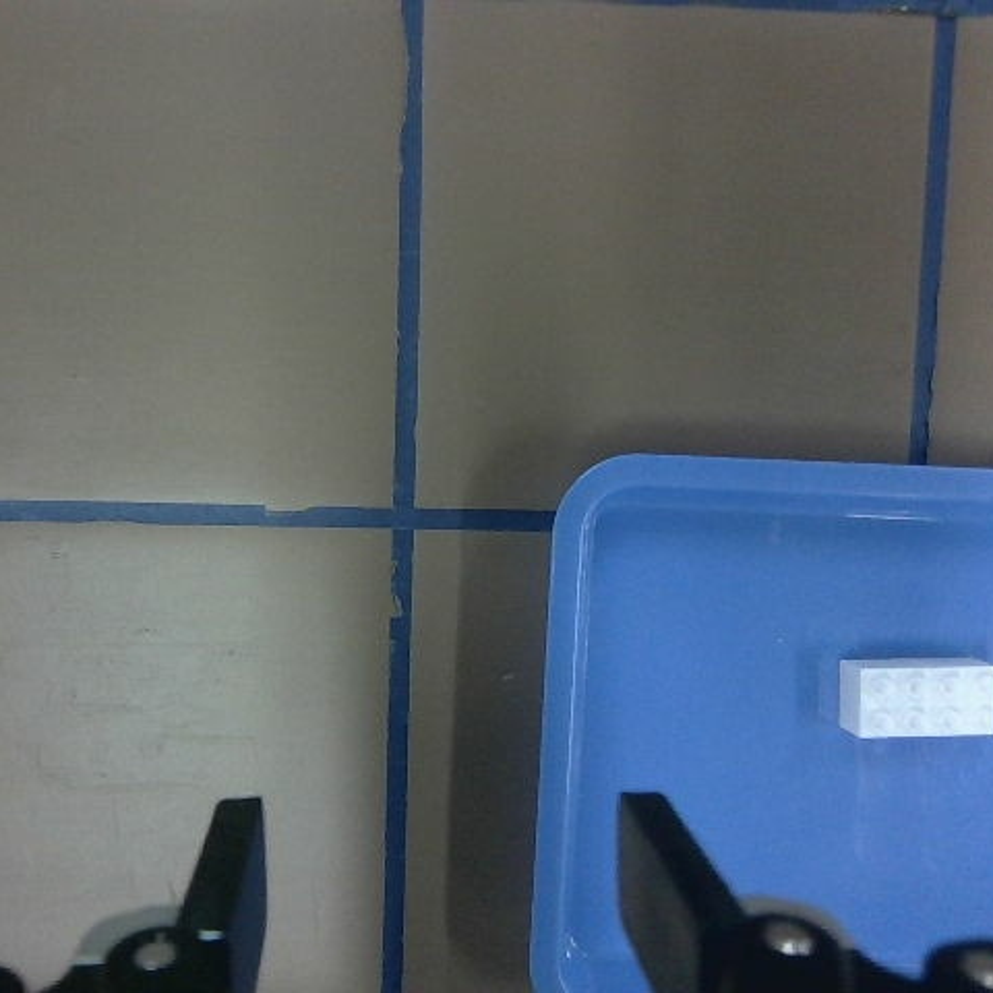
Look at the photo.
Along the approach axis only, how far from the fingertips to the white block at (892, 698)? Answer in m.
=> 0.269
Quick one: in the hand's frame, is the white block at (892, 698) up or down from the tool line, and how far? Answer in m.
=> down: 0.063
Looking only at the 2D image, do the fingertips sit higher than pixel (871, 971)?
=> Yes
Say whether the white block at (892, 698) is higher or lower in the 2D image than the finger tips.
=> Higher
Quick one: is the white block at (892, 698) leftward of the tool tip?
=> No
